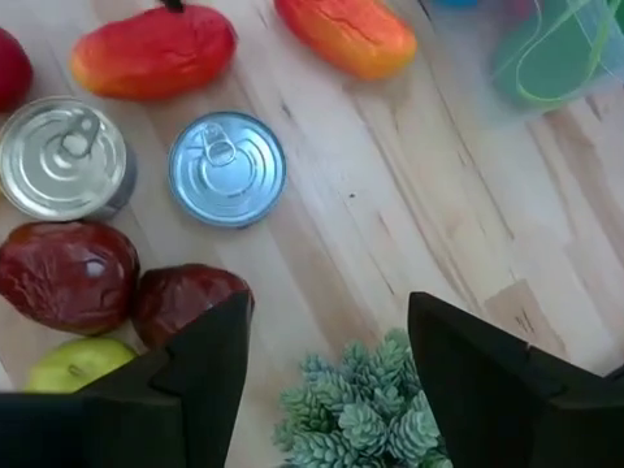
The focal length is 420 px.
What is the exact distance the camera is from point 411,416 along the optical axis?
0.201m

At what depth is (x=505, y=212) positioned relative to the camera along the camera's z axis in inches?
14.55

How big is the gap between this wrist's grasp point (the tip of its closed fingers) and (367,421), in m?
0.124

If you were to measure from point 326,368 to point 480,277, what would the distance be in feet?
0.542

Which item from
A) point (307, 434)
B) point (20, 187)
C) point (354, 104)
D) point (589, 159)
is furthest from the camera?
point (589, 159)

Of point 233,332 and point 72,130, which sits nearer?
point 233,332

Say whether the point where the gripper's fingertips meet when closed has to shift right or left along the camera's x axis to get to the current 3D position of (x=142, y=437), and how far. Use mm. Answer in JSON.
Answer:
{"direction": "left", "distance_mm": 25}

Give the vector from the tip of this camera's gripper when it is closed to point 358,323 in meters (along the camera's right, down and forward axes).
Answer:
(0.031, 0.052, 0.231)

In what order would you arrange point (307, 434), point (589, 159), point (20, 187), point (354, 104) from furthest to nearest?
point (589, 159)
point (354, 104)
point (20, 187)
point (307, 434)

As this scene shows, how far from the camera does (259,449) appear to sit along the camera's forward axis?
1.046ft

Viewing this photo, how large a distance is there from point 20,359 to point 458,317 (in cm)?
33.0

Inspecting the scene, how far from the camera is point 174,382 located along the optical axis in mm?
60

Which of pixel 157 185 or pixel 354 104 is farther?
pixel 354 104

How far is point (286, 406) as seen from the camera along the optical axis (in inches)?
9.44

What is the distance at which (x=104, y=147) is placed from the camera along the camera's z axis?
287mm

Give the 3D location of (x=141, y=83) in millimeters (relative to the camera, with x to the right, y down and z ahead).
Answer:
(-120, -106, 292)

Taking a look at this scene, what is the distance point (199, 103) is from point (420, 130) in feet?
0.609

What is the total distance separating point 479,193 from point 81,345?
324 millimetres

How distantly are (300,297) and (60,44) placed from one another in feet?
0.907

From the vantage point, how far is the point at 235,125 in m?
0.310

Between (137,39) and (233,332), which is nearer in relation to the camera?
(233,332)

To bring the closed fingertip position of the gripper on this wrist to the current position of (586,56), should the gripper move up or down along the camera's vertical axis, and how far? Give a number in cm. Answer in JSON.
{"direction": "up", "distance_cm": 11.6}

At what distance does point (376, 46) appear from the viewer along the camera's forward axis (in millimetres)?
314

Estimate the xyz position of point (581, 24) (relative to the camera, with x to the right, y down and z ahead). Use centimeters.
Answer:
(14.2, -11.0, 22.9)

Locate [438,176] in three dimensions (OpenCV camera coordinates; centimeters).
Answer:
(10.7, -4.9, 36.3)

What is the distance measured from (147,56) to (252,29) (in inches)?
4.11

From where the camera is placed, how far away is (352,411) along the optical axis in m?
0.211
